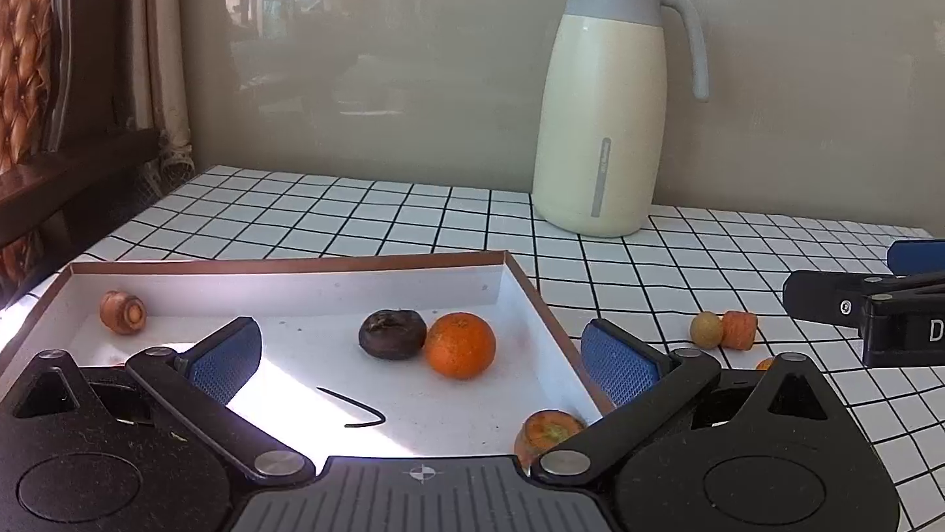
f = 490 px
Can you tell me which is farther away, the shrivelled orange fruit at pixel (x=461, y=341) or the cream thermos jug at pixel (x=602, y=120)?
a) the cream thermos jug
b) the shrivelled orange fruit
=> a
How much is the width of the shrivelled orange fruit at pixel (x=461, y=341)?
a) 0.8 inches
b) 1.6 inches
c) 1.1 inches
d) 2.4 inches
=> b
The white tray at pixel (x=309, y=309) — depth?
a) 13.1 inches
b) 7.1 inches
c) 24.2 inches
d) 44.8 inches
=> a
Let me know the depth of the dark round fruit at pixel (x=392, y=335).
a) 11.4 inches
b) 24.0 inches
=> a
